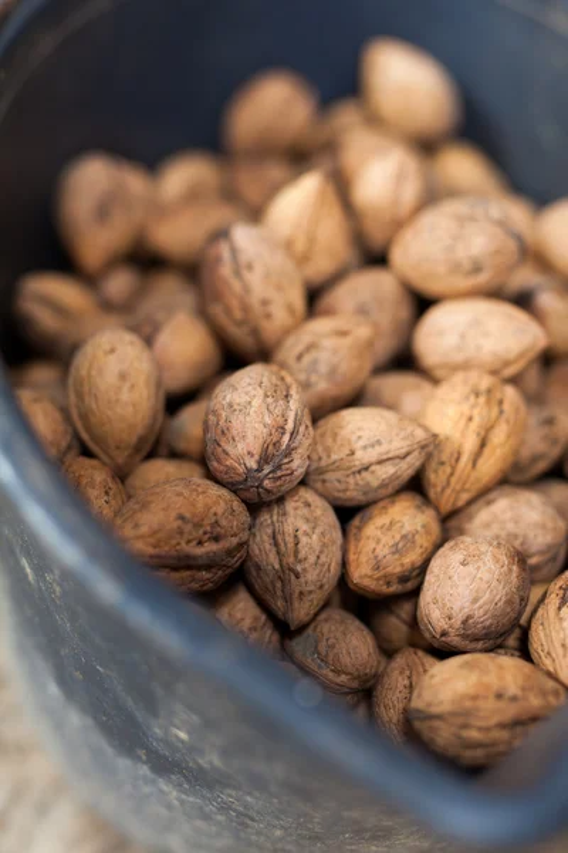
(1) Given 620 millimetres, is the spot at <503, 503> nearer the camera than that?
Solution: yes
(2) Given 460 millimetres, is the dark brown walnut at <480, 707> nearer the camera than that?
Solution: yes
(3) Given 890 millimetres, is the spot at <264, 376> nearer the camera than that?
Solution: yes
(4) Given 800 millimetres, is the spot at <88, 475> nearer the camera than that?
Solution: yes
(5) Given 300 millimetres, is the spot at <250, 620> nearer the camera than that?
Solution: no
